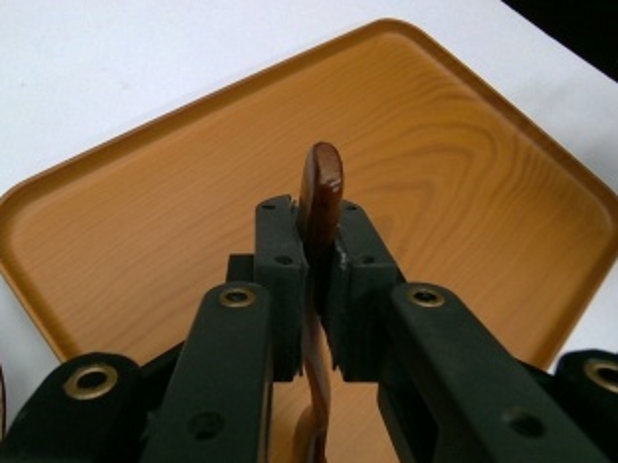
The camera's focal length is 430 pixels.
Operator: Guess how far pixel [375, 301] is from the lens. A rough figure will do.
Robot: 8 cm
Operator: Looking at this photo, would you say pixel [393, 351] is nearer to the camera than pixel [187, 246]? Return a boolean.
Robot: true
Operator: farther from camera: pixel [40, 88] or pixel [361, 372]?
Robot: pixel [40, 88]
